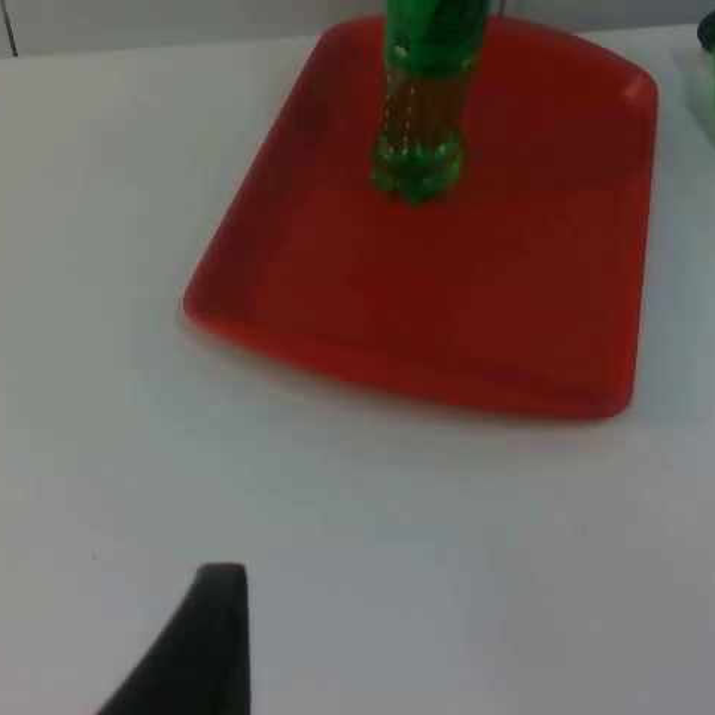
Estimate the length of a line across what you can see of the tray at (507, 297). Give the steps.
Real size ≈ 25.7 cm
Edges: (257, 154), (646, 246)
Apparent size = √((646 - 257)² + (246 - 154)²) = 400 px
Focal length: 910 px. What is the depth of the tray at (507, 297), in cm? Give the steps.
Depth = focal length · real size / apparent size = 910 · 25.7 / 400 = 58.5 cm
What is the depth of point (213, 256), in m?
0.557
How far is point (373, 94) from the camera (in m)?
0.687
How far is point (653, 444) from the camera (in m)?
0.487
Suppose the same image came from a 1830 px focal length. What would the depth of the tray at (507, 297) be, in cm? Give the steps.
Depth = focal length · real size / apparent size = 1830 · 25.7 / 400 = 117.6 cm
